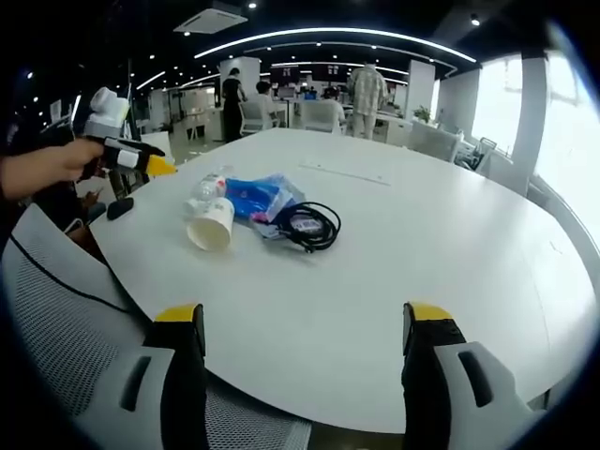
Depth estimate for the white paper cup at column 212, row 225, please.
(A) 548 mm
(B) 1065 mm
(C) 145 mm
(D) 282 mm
D
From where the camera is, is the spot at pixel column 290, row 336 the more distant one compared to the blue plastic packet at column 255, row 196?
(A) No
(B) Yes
A
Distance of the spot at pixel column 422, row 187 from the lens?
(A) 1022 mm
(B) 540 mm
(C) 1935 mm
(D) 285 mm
B
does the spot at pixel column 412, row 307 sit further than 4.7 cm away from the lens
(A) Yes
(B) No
A
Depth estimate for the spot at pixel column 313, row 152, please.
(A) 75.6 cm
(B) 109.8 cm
A
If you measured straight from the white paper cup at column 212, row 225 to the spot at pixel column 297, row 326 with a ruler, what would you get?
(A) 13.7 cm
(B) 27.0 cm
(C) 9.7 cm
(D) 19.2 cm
D
